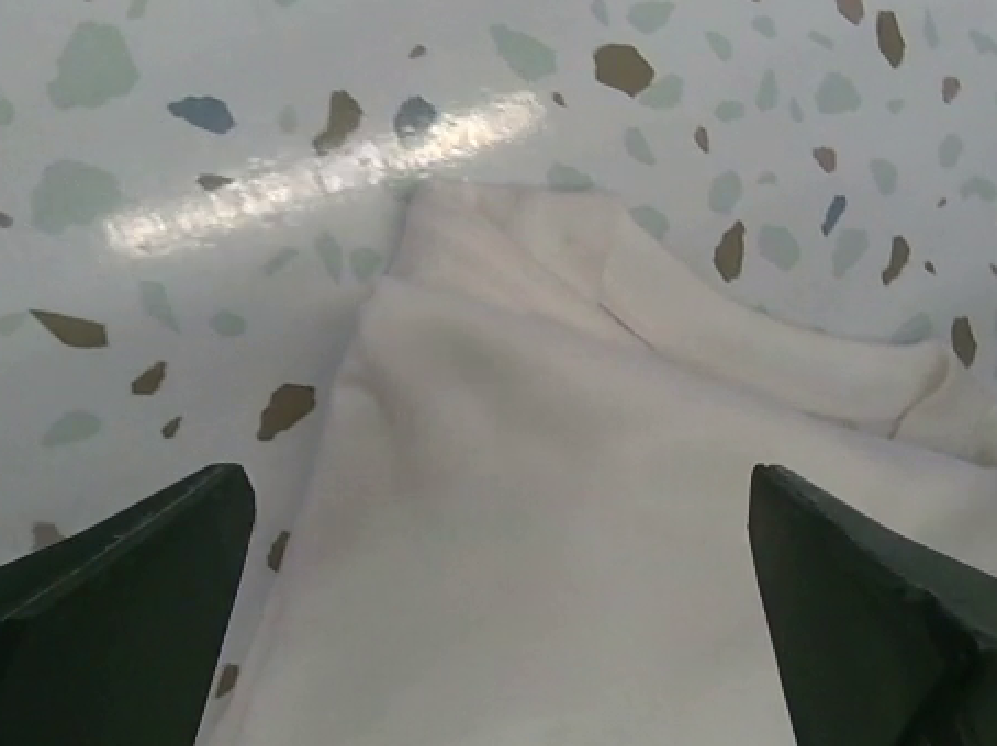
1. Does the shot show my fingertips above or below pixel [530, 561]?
In the shot, the fingertips are above pixel [530, 561].
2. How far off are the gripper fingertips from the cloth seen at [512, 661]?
Estimated at 5.3 inches.
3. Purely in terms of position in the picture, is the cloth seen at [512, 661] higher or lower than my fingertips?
The cloth seen at [512, 661] is lower in the picture.
